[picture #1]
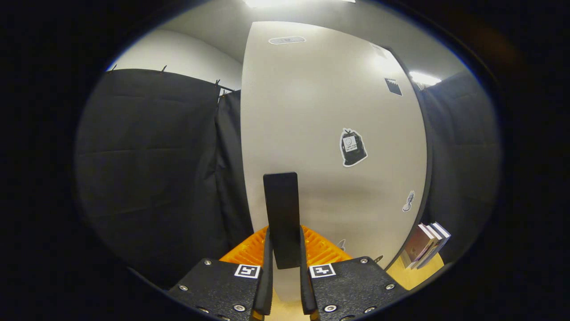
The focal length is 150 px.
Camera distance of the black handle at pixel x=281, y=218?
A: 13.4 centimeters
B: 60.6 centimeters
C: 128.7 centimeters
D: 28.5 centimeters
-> A: 13.4 centimeters
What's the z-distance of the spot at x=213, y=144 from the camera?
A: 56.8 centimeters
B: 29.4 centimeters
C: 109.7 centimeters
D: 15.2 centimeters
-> C: 109.7 centimeters
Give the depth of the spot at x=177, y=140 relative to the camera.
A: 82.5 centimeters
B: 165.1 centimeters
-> A: 82.5 centimeters
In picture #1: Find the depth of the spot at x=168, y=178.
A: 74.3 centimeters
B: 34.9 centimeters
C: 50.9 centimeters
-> A: 74.3 centimeters
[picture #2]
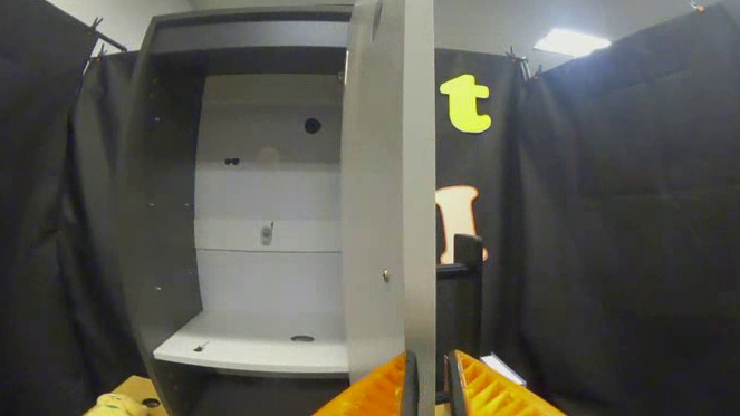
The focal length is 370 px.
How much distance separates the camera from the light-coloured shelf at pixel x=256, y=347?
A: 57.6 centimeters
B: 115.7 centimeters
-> A: 57.6 centimeters
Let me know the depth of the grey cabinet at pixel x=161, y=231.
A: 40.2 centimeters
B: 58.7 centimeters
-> B: 58.7 centimeters
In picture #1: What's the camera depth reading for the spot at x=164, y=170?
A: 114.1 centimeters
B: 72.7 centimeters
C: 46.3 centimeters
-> B: 72.7 centimeters
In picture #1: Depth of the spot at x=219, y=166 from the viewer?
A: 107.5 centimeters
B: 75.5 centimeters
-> A: 107.5 centimeters
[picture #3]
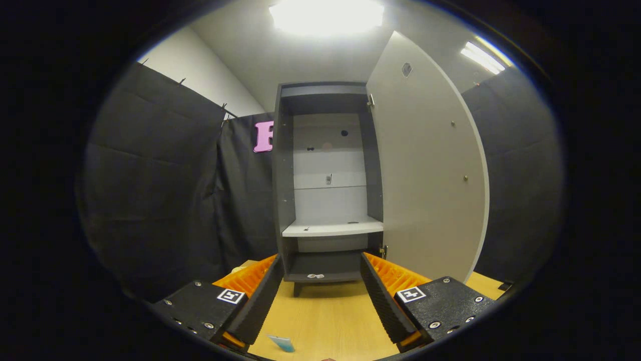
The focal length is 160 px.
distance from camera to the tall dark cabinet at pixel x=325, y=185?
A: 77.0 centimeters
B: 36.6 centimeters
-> A: 77.0 centimeters
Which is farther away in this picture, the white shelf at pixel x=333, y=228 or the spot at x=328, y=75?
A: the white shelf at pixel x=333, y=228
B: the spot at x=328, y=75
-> B: the spot at x=328, y=75
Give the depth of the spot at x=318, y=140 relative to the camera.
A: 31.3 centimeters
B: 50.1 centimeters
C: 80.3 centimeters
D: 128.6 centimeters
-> C: 80.3 centimeters
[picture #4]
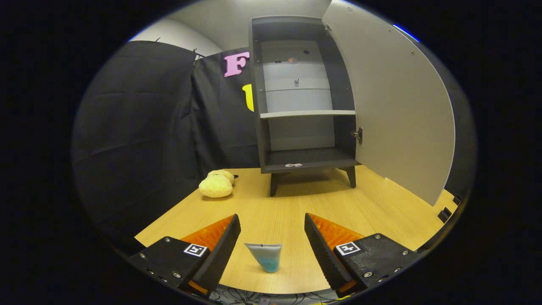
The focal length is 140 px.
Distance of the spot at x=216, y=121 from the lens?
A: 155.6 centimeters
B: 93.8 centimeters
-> B: 93.8 centimeters
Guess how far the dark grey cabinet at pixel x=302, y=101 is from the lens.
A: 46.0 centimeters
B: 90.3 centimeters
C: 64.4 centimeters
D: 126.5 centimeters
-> C: 64.4 centimeters
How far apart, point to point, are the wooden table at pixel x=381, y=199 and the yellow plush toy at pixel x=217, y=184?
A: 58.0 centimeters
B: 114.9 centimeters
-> A: 58.0 centimeters
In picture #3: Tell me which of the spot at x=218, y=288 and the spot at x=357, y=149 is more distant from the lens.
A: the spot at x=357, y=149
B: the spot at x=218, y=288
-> A: the spot at x=357, y=149
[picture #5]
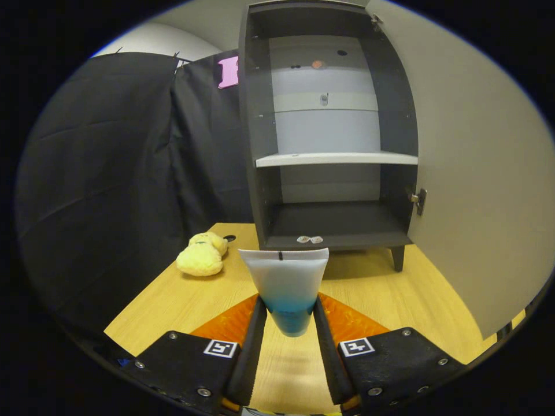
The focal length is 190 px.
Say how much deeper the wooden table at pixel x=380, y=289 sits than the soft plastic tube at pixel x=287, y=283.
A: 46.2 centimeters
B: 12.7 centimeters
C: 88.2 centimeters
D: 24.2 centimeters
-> D: 24.2 centimeters
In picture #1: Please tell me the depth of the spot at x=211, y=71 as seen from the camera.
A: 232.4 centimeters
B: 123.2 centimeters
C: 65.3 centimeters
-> B: 123.2 centimeters
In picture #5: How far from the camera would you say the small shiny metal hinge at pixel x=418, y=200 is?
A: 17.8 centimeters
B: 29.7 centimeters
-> B: 29.7 centimeters
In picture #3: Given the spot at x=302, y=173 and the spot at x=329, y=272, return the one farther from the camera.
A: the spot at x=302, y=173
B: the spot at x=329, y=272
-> A: the spot at x=302, y=173
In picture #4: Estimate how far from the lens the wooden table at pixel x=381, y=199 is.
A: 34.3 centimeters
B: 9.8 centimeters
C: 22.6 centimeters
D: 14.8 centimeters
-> A: 34.3 centimeters
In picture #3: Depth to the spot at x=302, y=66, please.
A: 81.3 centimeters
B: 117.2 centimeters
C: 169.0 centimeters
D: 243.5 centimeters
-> C: 169.0 centimeters
